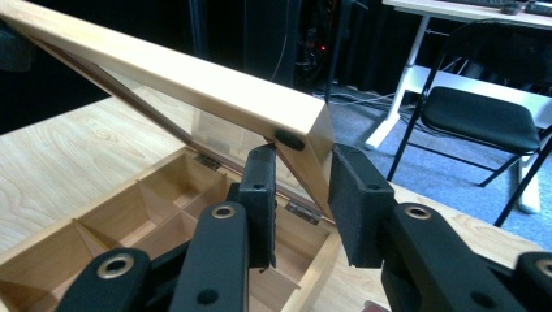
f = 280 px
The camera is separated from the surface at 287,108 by 0.091 metres.
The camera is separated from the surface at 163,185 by 0.350 metres.
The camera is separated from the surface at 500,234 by 0.382 metres.
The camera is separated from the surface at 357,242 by 0.079 metres.
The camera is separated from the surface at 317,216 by 0.291 metres.
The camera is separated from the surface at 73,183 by 0.405 metres.
